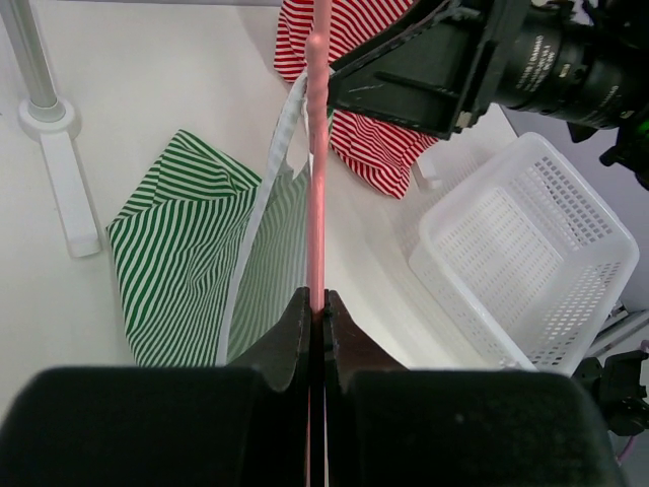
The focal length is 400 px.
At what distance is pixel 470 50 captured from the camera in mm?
215

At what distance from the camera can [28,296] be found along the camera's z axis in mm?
402

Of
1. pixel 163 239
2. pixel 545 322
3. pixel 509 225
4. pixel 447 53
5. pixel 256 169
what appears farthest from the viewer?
pixel 509 225

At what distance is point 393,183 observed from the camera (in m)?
0.602

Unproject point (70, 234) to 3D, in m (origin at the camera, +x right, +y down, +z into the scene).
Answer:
(-0.275, -0.013, 0.421)

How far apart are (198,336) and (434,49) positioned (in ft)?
1.185

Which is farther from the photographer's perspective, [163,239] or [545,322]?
[545,322]

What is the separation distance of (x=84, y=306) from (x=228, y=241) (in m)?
0.168

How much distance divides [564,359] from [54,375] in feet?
1.935

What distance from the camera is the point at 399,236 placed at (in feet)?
1.949

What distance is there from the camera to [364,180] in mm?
612

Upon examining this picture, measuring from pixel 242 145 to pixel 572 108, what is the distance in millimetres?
420

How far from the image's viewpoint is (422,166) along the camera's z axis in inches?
25.31

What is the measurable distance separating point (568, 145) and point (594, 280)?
319 mm

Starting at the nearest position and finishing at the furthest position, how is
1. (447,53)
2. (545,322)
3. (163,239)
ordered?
(447,53) → (163,239) → (545,322)

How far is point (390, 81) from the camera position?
0.223 m

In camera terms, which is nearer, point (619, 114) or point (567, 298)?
point (619, 114)

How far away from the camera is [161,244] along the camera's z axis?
0.463m

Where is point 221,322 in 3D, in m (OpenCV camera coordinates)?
(-0.116, 0.083, 0.437)

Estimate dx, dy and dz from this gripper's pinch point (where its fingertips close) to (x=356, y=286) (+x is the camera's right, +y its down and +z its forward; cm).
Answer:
(4.3, 3.4, 38.9)

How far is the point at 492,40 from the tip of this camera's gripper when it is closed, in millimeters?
172

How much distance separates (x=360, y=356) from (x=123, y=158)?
19.86 inches

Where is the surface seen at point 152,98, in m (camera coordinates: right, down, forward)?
(-0.239, -0.204, 0.540)

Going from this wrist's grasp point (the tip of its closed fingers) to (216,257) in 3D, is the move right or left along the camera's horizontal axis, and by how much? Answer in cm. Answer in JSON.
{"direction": "left", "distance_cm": 12.9}

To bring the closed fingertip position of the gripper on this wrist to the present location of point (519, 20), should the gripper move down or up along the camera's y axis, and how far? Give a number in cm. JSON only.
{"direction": "up", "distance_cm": 14.1}

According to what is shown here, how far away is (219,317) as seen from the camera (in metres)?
0.441

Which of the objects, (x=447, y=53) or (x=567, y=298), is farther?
(x=567, y=298)
